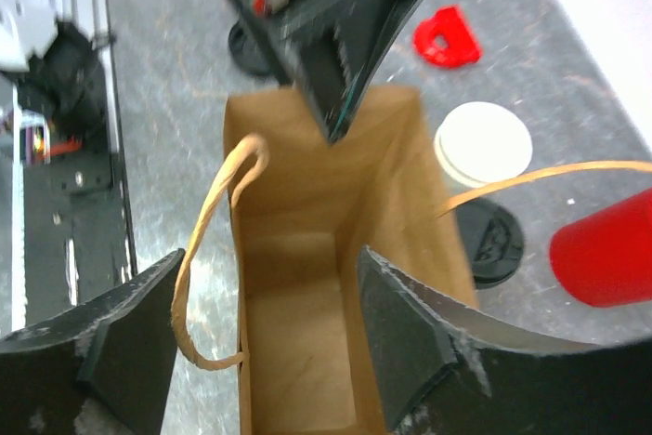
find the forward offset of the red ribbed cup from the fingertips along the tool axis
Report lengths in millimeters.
145 mm
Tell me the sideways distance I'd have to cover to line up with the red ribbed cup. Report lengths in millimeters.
right 343 mm
